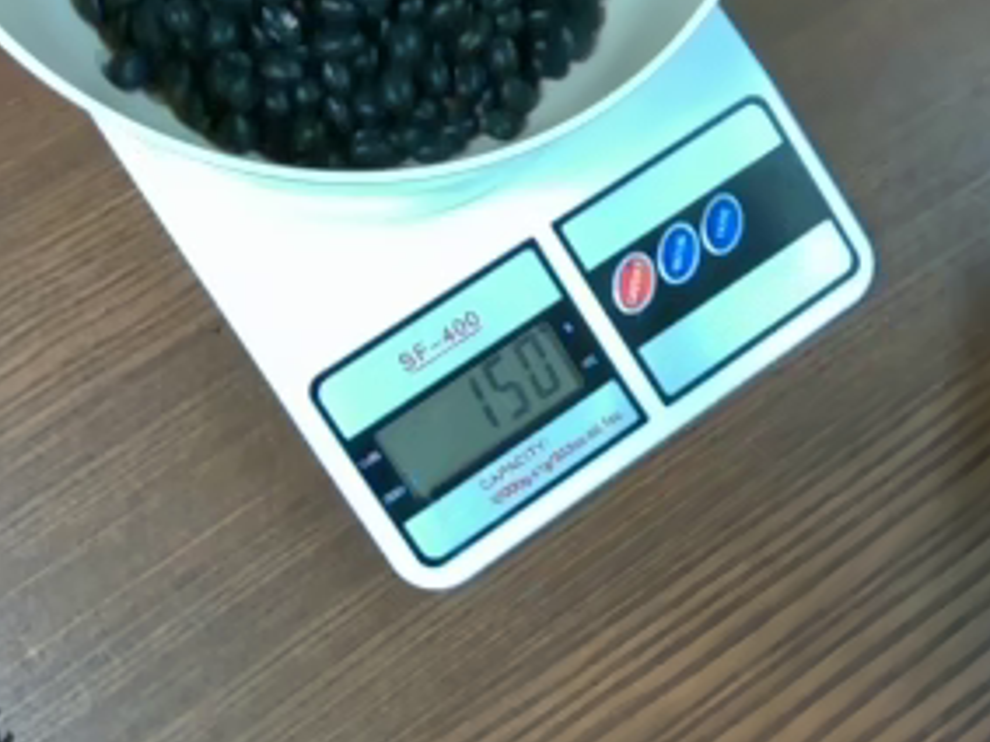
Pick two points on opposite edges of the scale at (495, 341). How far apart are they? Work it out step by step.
Actual size ≈ 15.0 cm
Opposite edges: (264, 370), (749, 50)
Apparent size = √((749 − 264)² + (370 − 50)²) = 581 px
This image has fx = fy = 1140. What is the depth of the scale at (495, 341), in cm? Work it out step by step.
Depth = focal length × actual size / apparent size = 1140 × 15.0 / 581 = 29.4 cm
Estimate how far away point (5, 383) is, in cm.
28.3
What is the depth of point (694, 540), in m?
0.305
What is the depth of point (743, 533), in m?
0.308
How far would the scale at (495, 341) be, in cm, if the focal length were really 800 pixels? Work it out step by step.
Depth = focal length × actual size / apparent size = 800 × 15.0 / 581 = 20.7 cm
